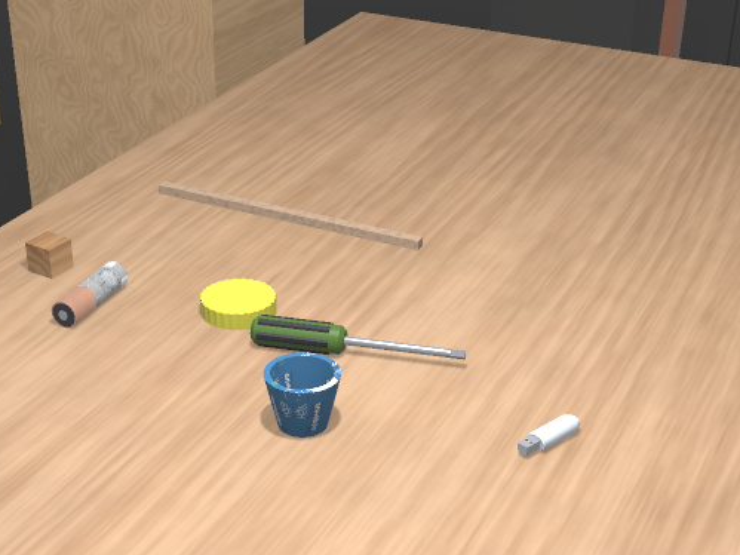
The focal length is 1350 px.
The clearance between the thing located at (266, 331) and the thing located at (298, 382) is 59 mm.
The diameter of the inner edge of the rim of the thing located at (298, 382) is 40 mm.
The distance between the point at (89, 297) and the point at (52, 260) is 73 mm.
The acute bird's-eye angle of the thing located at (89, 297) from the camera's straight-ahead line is 22°.
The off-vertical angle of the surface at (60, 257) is 0°.
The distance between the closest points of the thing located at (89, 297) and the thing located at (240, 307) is 64 mm.
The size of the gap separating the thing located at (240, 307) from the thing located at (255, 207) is 124 mm.
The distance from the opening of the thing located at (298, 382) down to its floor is 34 mm.
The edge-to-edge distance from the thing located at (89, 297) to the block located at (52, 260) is 39 mm.
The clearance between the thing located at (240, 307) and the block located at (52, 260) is 122 mm.
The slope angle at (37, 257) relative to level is 90°.
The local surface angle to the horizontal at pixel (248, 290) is 0°.
